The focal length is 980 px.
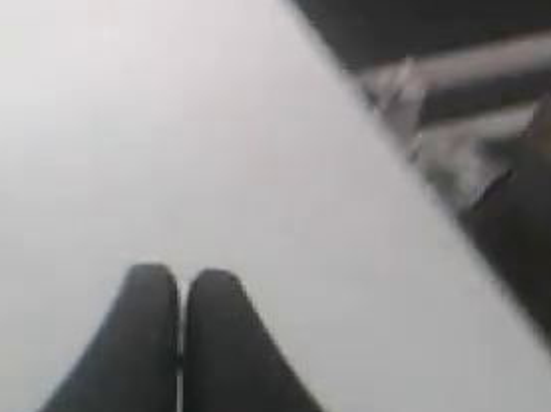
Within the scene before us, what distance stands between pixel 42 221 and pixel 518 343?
0.715 ft

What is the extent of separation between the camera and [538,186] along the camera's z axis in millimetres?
1704

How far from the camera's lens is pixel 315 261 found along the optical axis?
18.14 inches

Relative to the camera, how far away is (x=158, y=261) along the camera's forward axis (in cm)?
45.1

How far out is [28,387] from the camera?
1.314 feet

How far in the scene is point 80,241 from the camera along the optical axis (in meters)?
0.454

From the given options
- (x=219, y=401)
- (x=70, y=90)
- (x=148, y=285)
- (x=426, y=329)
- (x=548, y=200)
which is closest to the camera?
(x=219, y=401)

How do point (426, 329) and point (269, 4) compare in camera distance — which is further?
point (269, 4)

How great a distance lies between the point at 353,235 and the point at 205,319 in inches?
14.76

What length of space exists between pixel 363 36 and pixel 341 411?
1.545m

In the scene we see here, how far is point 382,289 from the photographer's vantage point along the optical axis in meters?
0.454

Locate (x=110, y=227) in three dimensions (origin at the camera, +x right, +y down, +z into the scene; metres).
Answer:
(-0.078, 0.011, 0.461)

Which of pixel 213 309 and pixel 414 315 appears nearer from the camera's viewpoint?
pixel 213 309

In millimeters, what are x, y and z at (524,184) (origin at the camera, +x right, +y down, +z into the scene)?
(414, -40, 1707)

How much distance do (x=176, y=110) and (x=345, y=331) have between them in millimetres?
158

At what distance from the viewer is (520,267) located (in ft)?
5.193

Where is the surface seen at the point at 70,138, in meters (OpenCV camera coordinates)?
(-0.106, -0.034, 0.500)

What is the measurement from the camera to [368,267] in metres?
0.463

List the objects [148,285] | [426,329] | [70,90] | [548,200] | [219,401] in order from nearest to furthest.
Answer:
[219,401]
[148,285]
[426,329]
[70,90]
[548,200]

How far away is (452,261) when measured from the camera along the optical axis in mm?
470

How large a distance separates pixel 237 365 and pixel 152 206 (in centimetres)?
38.5

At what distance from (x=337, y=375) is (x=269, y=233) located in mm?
79

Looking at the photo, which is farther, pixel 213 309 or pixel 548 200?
pixel 548 200
